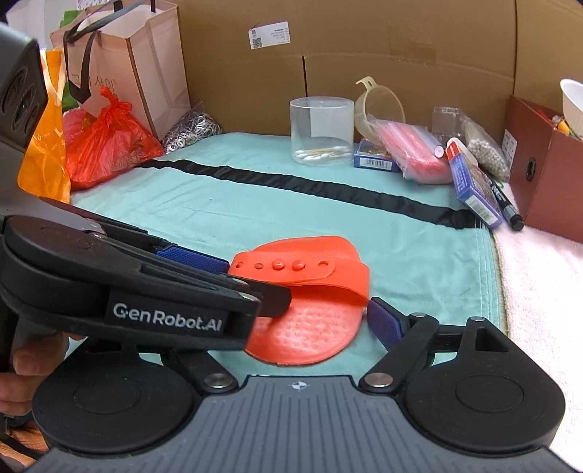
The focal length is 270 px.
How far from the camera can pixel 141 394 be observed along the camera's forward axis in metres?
0.046

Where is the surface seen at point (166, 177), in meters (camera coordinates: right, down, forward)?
(-0.195, -0.088, 0.358)

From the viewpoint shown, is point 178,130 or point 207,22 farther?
point 178,130

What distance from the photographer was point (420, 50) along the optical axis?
0.294 metres

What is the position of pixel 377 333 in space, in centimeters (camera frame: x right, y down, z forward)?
(3.6, 4.4, 11.6)

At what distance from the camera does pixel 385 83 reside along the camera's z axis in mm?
351

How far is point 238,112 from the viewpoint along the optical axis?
49.6cm

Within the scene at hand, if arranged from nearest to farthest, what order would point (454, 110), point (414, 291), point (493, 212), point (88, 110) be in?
point (414, 291), point (493, 212), point (454, 110), point (88, 110)

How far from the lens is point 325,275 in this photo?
141 mm

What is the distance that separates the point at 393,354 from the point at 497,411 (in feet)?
0.112

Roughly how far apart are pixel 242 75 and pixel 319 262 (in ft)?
1.456

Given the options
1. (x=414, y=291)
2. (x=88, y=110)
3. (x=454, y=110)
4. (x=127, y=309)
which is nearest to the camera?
(x=127, y=309)

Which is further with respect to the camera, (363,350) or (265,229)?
(265,229)

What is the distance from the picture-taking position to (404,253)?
0.672 feet

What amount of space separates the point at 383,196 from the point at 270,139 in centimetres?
27.3

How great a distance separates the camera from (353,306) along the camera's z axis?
0.140 m

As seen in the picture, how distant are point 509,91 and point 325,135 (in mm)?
293

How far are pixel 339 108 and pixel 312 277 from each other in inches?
9.94

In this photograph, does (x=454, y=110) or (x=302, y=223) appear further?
(x=454, y=110)

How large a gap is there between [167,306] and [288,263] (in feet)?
0.315

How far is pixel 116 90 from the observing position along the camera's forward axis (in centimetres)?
36.1

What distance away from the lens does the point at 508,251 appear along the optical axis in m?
0.188

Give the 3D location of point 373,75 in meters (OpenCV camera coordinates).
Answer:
(0.113, -0.247, 0.350)
